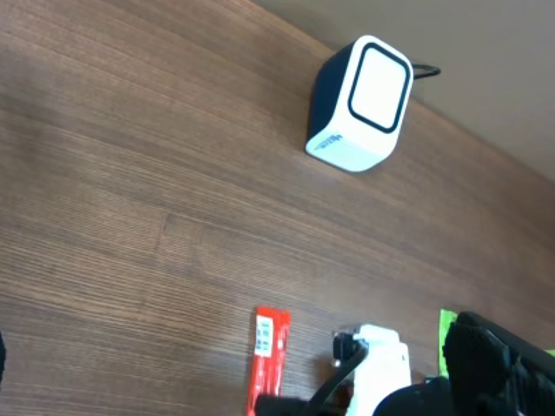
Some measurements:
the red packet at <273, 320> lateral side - Right.
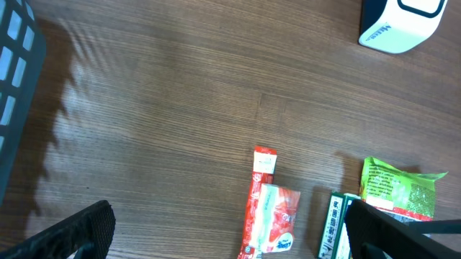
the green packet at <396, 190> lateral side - Right.
